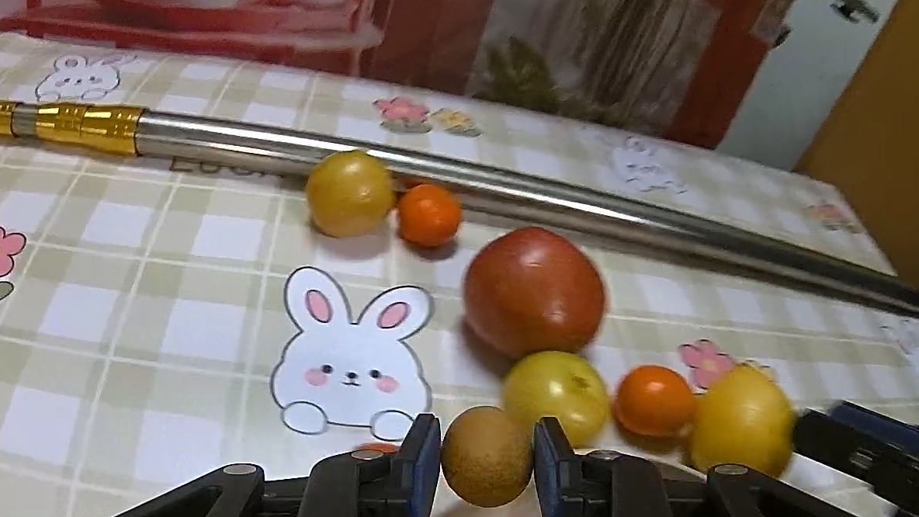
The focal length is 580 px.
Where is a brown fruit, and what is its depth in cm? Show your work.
Position in the image: (487, 458)
Endpoints: (486, 406), (486, 507)
Span in pixels = 507 − 406 = 101 px
Real span ≈ 2.6 cm
Distance from the camera = focal length × real span ÷ span in pixels = 580 × 2.6 ÷ 101 = 14.9 cm
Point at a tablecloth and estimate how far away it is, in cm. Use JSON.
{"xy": [107, 247], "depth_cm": 25.7}
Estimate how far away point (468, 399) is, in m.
0.266
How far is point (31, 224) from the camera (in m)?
0.247
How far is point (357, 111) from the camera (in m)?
0.408
